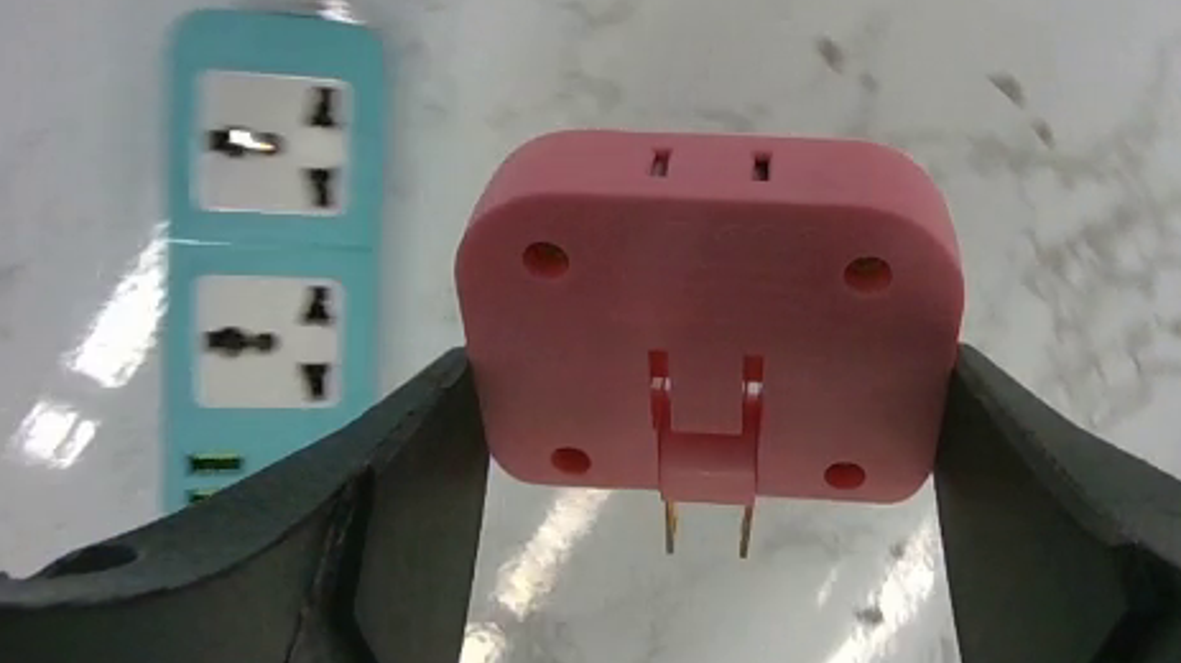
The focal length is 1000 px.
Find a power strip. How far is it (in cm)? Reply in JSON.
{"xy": [271, 269], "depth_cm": 24.5}
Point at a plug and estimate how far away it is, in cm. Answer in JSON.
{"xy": [702, 302], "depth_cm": 12.4}
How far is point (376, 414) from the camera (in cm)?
11.6
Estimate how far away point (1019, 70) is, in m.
0.324
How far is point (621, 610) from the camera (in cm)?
31.8
